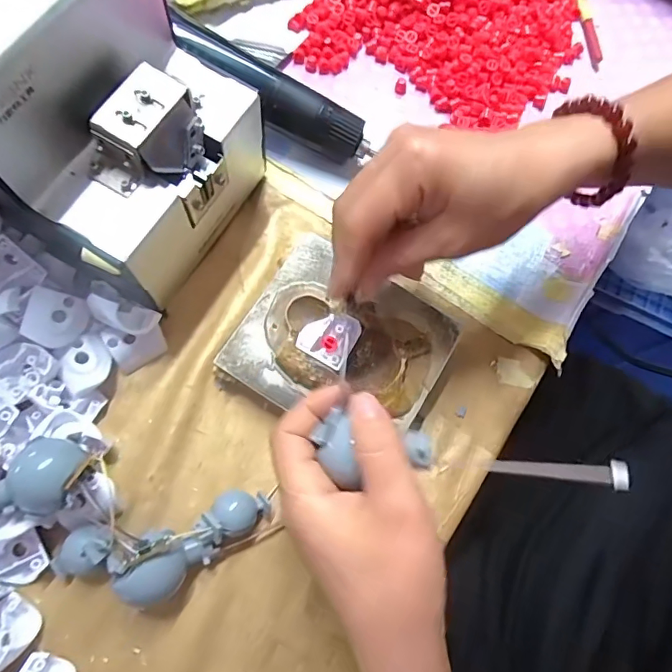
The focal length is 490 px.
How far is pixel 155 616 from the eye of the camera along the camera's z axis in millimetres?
262

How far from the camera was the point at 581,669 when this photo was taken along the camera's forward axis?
0.285 metres

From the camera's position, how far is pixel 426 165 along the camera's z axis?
7.77 inches

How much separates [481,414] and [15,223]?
11.65 inches

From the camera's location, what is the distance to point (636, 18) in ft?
1.381

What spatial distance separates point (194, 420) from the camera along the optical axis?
0.967ft

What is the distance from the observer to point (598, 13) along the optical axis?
41.6cm

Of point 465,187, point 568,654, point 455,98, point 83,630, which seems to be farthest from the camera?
point 455,98

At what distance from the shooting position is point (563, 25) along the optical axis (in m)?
0.400

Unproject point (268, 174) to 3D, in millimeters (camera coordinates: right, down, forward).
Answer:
(-48, -116, 349)

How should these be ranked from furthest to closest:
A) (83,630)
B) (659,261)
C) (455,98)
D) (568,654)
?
(659,261) → (455,98) → (568,654) → (83,630)

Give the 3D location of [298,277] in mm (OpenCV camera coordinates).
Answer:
(-23, -36, 300)

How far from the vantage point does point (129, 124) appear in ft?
0.770

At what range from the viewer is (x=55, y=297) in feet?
0.901

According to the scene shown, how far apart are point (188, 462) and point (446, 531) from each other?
0.158 m

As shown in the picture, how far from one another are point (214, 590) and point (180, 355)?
0.137 meters

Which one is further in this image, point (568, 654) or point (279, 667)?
point (568, 654)

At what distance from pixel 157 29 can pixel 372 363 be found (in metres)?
0.225

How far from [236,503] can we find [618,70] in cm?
44.0

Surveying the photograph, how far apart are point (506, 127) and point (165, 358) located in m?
0.297

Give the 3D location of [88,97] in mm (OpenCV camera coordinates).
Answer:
(-130, -126, 257)

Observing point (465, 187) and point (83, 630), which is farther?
point (83, 630)

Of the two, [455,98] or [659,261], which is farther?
[659,261]
